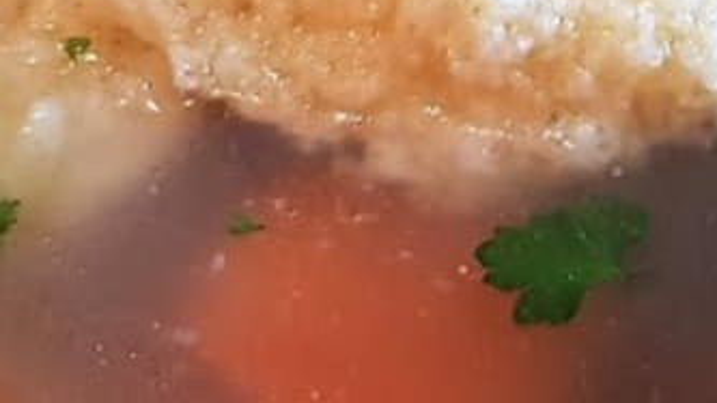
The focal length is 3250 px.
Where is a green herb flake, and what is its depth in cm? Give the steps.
Pixel: (563, 257)
Edges: (489, 285), (647, 216)
Size in the image = sqrt((647 - 489)**2 + (285 - 216)**2) = 172 px
Real size ~ 1.2 cm
Depth = focal length * real size / size in the image = 3250 * 1.2 / 172 = 22.7 cm
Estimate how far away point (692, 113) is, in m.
0.229
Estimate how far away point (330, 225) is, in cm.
23.1
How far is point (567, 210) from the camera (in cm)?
22.9
